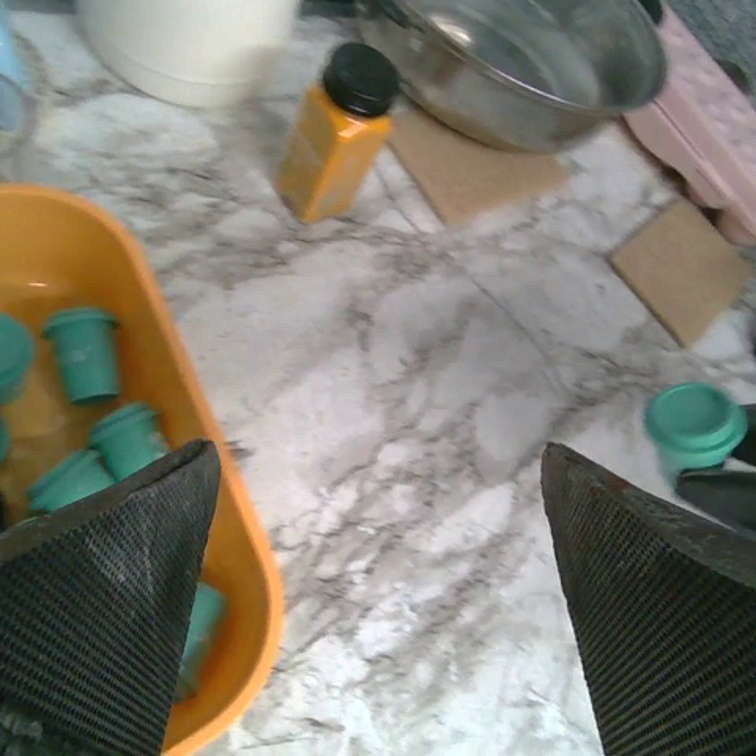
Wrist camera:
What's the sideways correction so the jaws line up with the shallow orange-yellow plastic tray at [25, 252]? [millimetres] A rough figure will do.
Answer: left 167 millimeters
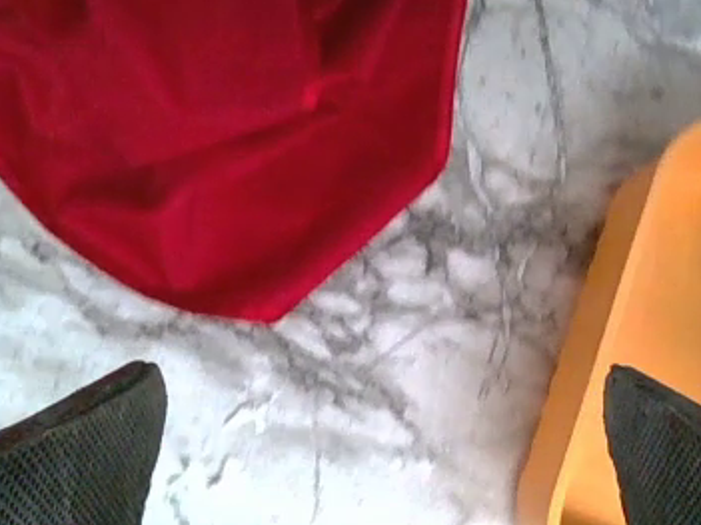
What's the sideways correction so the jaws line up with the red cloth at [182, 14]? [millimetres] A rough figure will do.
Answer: left 74 millimeters
